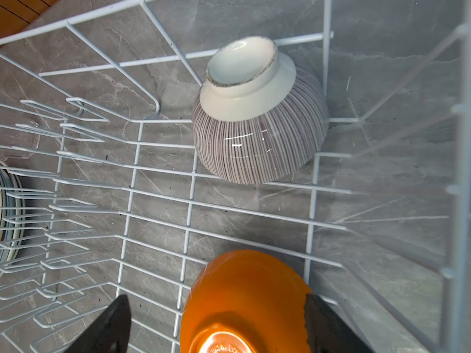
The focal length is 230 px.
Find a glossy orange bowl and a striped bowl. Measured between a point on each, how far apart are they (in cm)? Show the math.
Glossy orange bowl: at (243, 333), depth ~ 12.9 cm
Striped bowl: at (261, 119), depth ~ 14.3 cm
Difference across the image ~ 11.9 cm
Depth difference = 14.3 - 12.9 = 1.4 cm
Straight-line distance = sqrt(difference across the image**2 + depth difference**2) = sqrt(11.9**2 + 1.4**2) = 12.0 cm
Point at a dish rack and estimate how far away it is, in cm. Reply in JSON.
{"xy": [56, 274], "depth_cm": 34.2}
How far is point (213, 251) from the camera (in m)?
0.234
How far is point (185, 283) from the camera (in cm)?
24.6
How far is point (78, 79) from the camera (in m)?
0.358
